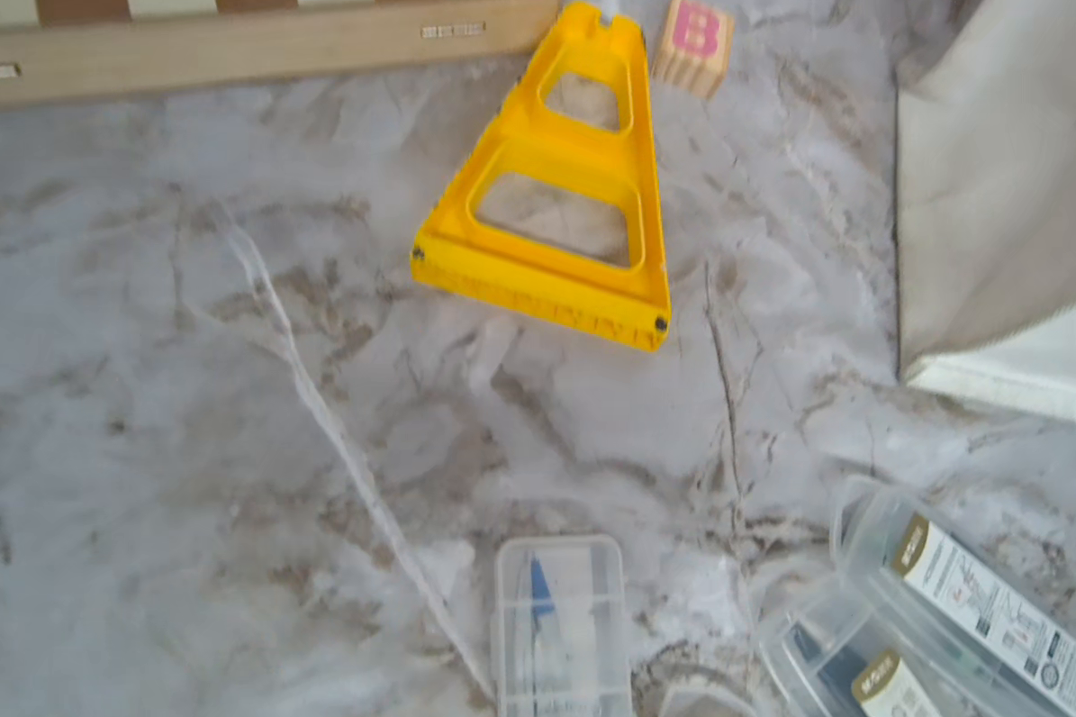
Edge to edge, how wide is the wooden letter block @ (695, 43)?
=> around 3.0 cm
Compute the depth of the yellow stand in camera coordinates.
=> around 21.5 cm
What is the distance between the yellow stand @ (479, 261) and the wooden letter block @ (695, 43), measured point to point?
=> around 14.1 cm
